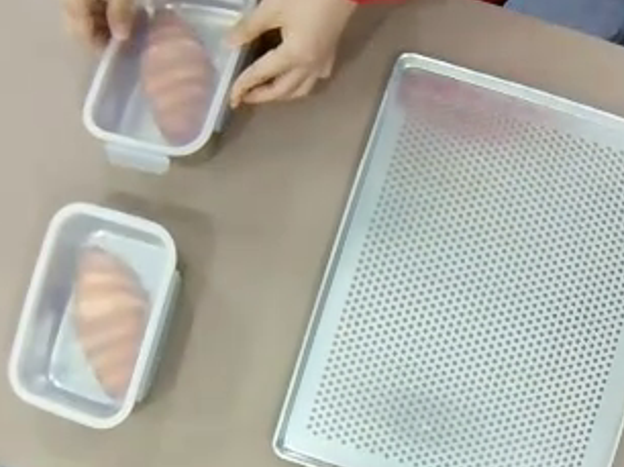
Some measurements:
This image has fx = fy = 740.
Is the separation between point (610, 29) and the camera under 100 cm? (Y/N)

N

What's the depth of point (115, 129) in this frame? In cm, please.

73.5 cm

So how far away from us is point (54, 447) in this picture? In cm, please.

69.9 cm

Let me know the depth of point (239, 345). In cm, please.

69.2 cm

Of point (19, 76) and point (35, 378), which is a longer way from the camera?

point (19, 76)

